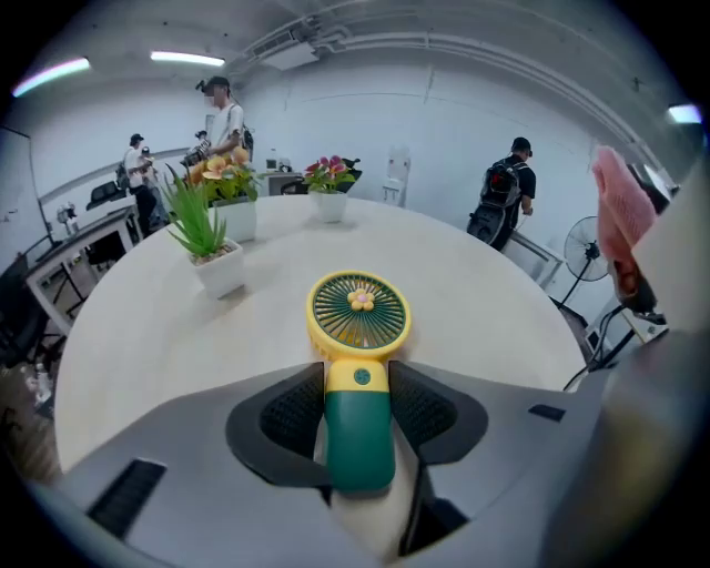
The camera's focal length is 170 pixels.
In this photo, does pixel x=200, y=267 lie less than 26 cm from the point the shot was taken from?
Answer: yep
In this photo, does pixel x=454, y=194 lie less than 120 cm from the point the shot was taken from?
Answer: nope
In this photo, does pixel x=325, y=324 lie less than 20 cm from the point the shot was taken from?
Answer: yep
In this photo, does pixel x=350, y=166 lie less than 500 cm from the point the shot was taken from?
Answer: yep
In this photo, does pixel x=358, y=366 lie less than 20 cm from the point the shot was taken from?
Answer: yep
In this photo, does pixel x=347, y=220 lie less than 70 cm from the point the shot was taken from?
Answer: yep
